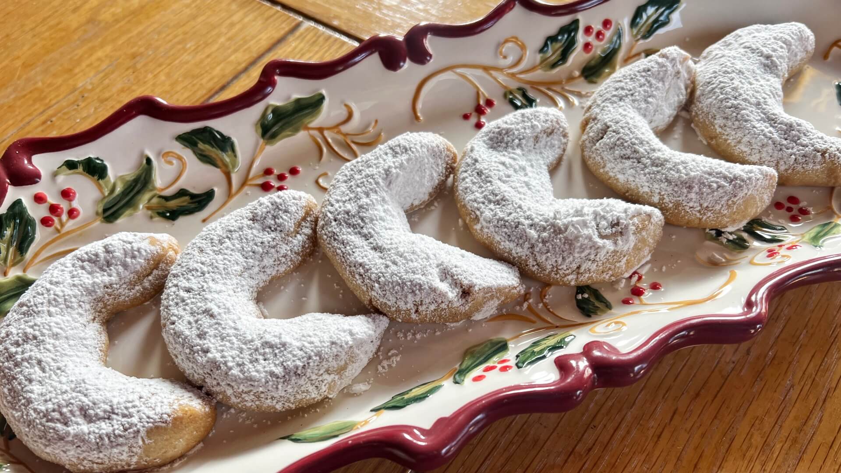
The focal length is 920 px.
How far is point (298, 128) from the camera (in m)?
0.327
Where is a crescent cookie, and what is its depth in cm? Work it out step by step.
Pixel: (238, 322)
Endpoints: (211, 224), (309, 404)
Span in pixels = √((309 - 211)² + (404 - 224)²) = 205 px
Actual span ≈ 6.2 cm
Distance = focal length × actual span / span in pixels = 920 × 6.2 / 205 = 27.8 cm
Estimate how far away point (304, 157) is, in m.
0.329
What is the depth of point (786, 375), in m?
0.291
